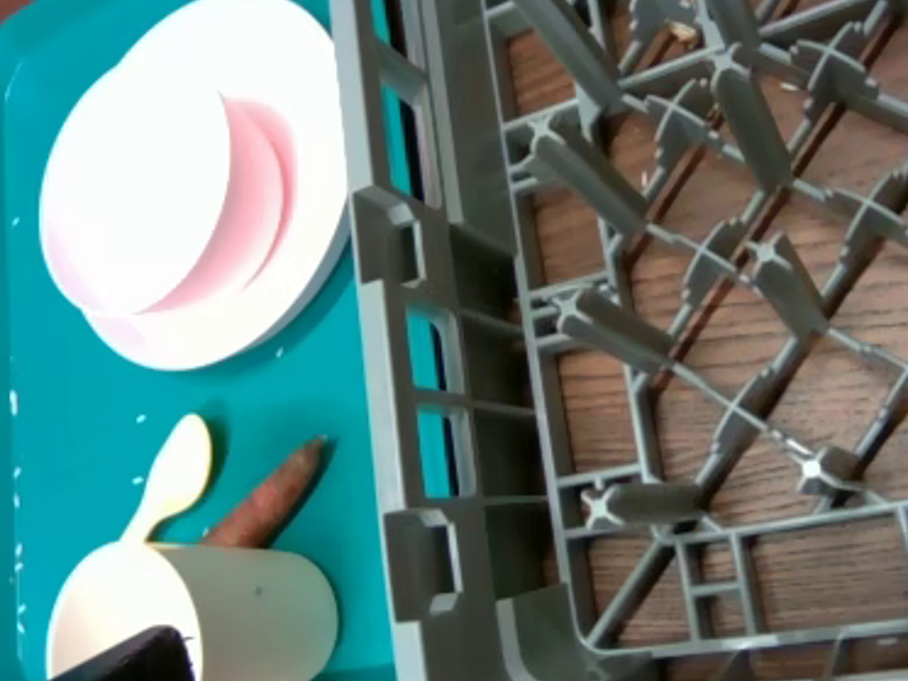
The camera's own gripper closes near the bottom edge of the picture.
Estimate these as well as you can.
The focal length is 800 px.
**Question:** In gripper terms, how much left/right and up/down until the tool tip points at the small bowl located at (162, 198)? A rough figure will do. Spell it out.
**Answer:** one hundred seventy-two millimetres to the left and four millimetres up

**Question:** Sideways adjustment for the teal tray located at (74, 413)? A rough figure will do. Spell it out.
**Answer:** two hundred sixty-eight millimetres to the left

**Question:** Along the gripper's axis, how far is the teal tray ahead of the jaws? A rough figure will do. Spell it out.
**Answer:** three hundred three millimetres

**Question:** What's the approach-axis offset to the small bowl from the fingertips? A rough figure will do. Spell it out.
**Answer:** two hundred fifty-nine millimetres

